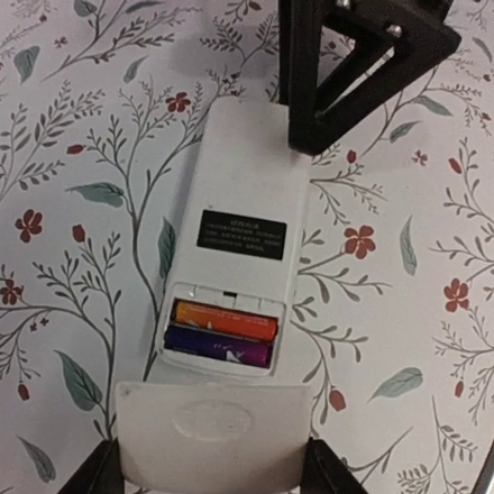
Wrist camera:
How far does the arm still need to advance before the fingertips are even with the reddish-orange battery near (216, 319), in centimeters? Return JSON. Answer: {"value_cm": 7.2}
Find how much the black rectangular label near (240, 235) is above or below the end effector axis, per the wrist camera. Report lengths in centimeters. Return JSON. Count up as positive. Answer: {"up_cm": 2.9}
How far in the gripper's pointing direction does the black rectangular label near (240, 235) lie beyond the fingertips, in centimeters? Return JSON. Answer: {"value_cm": 9.1}
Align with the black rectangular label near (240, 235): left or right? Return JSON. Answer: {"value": "right"}
